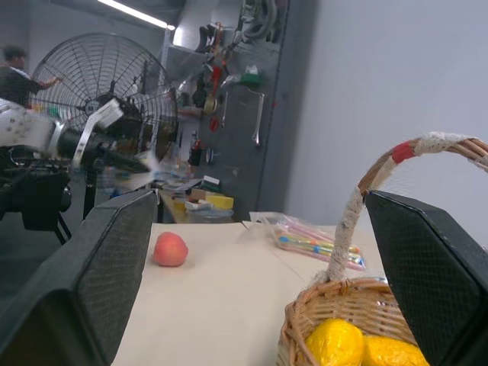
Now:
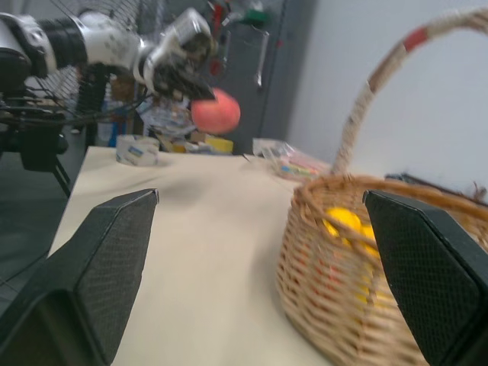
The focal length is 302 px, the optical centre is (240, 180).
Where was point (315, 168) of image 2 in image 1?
[316, 237]
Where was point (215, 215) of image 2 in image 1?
[208, 310]
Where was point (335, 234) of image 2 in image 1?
out of view
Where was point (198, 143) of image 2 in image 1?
[198, 201]
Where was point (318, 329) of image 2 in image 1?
out of view
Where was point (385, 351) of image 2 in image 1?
out of view
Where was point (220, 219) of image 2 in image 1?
[213, 317]
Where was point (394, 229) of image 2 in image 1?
on the gripper
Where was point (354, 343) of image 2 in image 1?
out of view
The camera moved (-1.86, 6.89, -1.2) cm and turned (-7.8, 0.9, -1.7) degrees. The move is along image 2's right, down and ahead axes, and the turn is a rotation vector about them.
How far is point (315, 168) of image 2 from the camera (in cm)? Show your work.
Same point in image 1: (316, 237)
Lens distortion: small
Without the rotation = (316, 237) rotated by (7.8, -0.9, 1.7) degrees = (309, 197)
Parallax in y = 197 - 168 = 29 px
Pixels from centre = 197 - 180 = 17 px
Depth = (focal length * move down - pixels from centre * move ahead) / parallax = (302 * 6.89 - 17 * (-1.2)) / 29 = (2080.78 - (-20.4)) / 29 = 2101.18 / 29 = 72.5 cm
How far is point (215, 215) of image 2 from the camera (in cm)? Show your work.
Same point in image 1: (208, 310)
Lens distortion: small
Without the rotation = (208, 310) rotated by (7.8, -0.9, 1.7) degrees = (202, 263)
Parallax in y = 263 - 215 = 48 px
Pixels from centre = 263 - 180 = 83 px
Depth = (focal length * move down - pixels from centre * move ahead) / parallax = (302 * 6.89 - 83 * (-1.2)) / 48 = (2080.78 - (-99.6)) / 48 = 2180.38 / 48 = 45.4 cm
